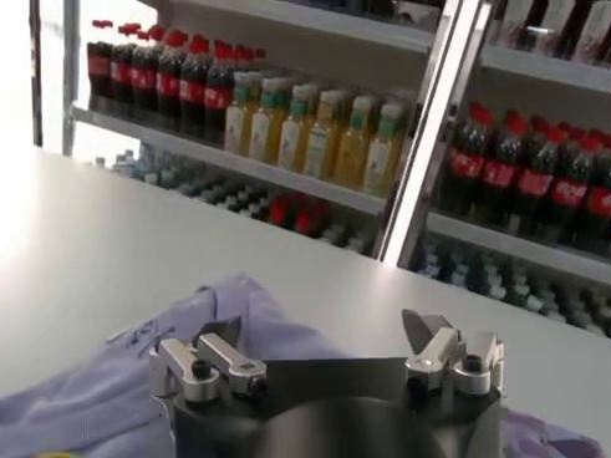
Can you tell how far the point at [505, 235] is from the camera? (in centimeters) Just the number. 86
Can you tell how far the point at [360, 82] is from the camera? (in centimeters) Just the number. 123
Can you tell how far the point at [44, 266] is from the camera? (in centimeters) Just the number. 29
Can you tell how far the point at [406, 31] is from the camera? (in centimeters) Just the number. 84
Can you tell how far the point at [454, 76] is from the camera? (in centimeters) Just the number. 73
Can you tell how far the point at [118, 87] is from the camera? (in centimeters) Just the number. 108
